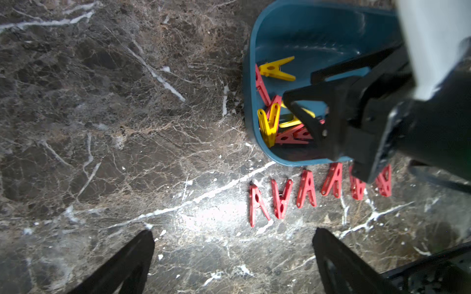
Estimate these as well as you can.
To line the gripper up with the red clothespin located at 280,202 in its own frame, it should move 7.2 cm to the right and 9.5 cm down.
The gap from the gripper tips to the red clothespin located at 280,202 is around 16.7 cm.
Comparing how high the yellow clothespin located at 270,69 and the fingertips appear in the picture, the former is higher.
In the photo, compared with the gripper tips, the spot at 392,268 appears lower.
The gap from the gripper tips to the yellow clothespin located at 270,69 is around 20.0 cm.
